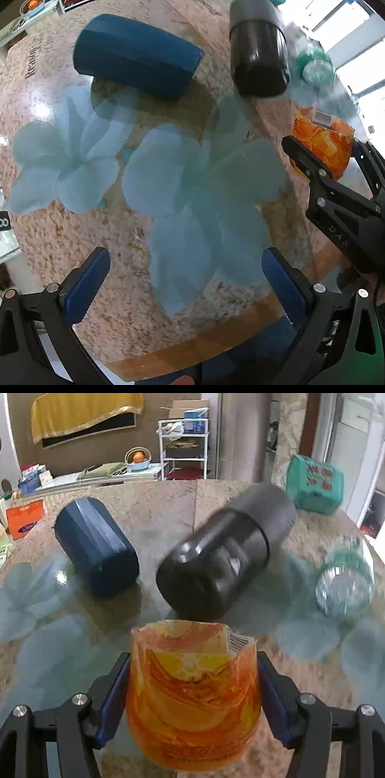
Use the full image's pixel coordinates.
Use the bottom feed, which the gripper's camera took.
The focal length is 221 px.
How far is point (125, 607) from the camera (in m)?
0.221
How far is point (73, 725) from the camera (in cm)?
5.8
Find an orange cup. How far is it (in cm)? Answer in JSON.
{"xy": [194, 699], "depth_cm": 7.3}
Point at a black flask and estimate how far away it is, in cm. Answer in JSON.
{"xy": [224, 559], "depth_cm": 17.0}
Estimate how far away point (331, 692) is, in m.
0.157
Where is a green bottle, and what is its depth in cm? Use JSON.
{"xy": [344, 579], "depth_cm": 17.2}
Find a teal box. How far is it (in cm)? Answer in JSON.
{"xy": [314, 484], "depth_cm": 30.4}
